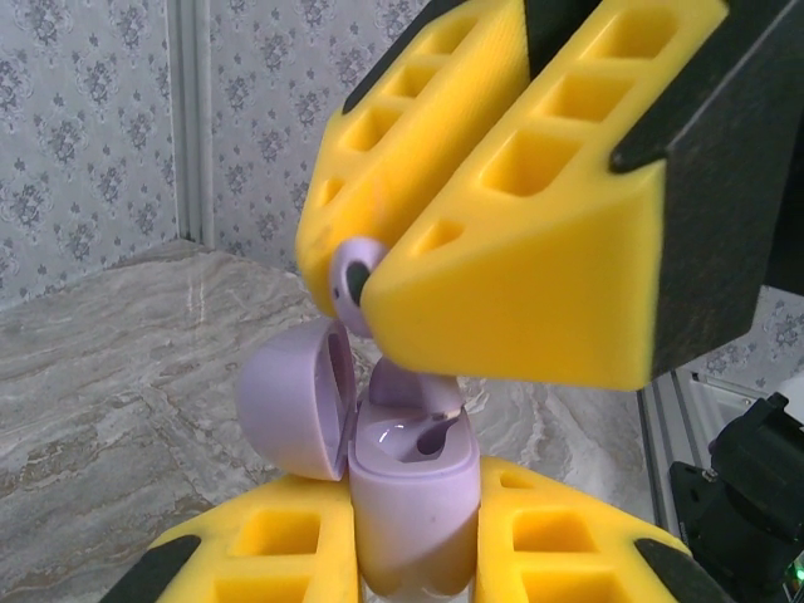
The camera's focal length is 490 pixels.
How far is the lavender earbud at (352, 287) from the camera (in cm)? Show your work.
True size ≈ 1.3 cm
Opposite edges: (346, 327), (362, 237)
Size in the image = √((362 − 346)² + (327 − 237)²) = 91 px
Depth = focal length × true size ÷ size in the image = 490 × 1.3 ÷ 91 = 7.0 cm
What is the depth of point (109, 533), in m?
0.345
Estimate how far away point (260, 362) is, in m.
0.074
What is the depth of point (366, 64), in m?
0.653
